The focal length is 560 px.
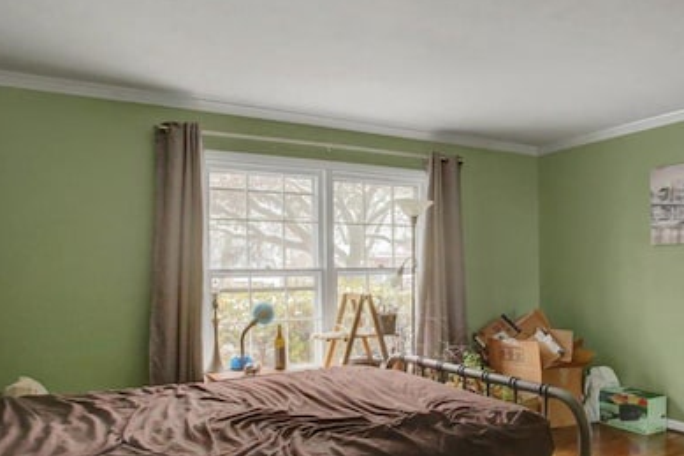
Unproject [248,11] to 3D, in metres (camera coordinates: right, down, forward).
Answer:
(-0.39, -0.94, 2.63)

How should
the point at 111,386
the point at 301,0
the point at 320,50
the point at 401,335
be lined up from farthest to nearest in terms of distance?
the point at 401,335 → the point at 111,386 → the point at 320,50 → the point at 301,0

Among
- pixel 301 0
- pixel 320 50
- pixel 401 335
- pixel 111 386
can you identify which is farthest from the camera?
pixel 401 335

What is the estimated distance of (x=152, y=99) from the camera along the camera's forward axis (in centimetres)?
379

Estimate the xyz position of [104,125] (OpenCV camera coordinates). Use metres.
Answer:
(-1.42, -0.60, 3.68)

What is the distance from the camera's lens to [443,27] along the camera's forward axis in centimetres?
272

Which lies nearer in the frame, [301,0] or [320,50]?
[301,0]

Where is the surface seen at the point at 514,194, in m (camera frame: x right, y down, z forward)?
(1.60, -0.30, 5.11)

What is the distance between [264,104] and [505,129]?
1.96 meters

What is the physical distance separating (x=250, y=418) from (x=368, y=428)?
50 cm

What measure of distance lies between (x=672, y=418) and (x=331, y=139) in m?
3.34

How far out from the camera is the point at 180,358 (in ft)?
11.8

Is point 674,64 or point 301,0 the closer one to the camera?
point 301,0

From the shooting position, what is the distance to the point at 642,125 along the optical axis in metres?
4.25

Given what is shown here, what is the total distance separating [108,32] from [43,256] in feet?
4.55

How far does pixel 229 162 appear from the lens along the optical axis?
3.98 metres

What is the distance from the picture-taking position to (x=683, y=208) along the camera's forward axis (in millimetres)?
3940

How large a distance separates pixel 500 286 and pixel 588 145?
143 centimetres

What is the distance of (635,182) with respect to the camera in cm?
431

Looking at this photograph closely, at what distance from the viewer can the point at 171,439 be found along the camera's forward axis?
193 centimetres

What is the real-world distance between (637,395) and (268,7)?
3.64 metres

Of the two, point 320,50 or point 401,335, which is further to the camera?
point 401,335

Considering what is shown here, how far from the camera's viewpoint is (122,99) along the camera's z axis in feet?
12.2
